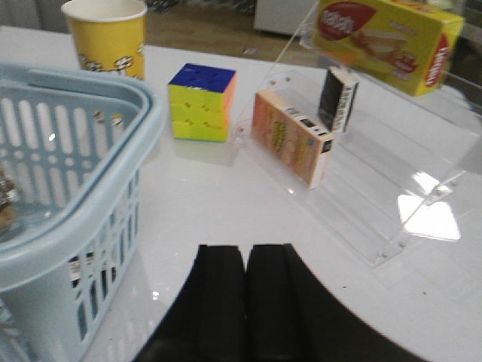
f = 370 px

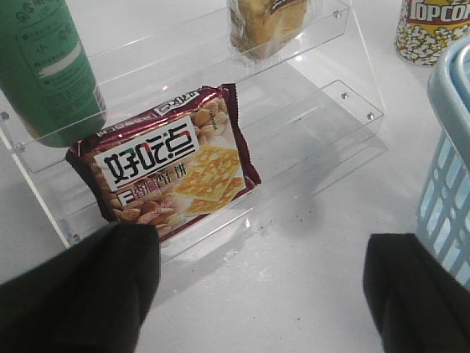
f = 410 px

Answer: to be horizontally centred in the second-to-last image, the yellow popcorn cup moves right.
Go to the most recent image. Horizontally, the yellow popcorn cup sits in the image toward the right.
